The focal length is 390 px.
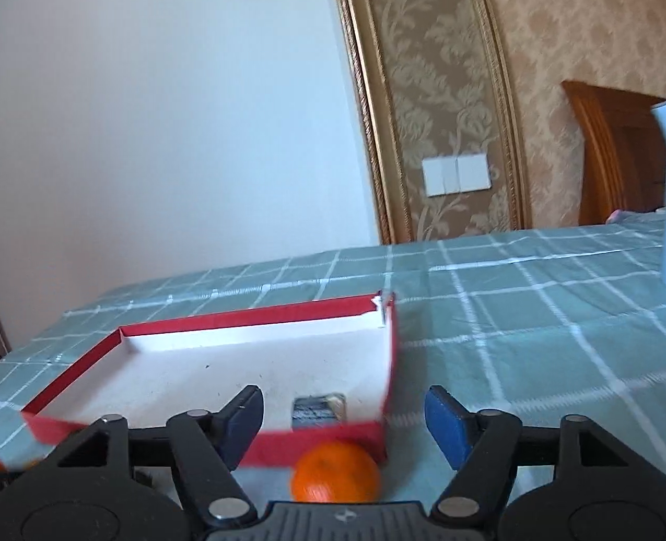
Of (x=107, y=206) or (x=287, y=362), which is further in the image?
(x=107, y=206)

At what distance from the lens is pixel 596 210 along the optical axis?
0.93 metres

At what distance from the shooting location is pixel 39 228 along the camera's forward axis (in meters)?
0.89

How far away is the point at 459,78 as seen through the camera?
85.5 cm

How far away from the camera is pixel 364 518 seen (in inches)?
2.00

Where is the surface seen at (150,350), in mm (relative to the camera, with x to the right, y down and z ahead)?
(-214, 90, 415)

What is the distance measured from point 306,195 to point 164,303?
1.581 ft

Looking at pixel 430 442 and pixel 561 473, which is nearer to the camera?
pixel 561 473

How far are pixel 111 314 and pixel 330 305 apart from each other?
0.45m

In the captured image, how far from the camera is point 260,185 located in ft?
3.12

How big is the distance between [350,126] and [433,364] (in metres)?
0.78

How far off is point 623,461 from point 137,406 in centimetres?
35.1

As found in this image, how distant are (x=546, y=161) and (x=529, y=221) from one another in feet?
0.63

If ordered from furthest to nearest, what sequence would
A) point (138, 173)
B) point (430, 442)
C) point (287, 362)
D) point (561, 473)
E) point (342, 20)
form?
point (138, 173), point (342, 20), point (287, 362), point (430, 442), point (561, 473)

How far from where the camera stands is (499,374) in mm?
267

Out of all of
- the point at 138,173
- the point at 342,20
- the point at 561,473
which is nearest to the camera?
the point at 561,473

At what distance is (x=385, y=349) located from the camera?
0.33m

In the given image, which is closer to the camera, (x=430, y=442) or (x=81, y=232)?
(x=430, y=442)

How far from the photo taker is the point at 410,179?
89.9 centimetres

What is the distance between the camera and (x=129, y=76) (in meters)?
0.85

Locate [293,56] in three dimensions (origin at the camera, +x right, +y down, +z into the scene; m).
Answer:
(-0.102, -0.546, 0.886)

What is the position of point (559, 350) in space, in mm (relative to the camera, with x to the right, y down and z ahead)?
(185, 63, 277)

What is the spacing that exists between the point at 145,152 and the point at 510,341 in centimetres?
94.2
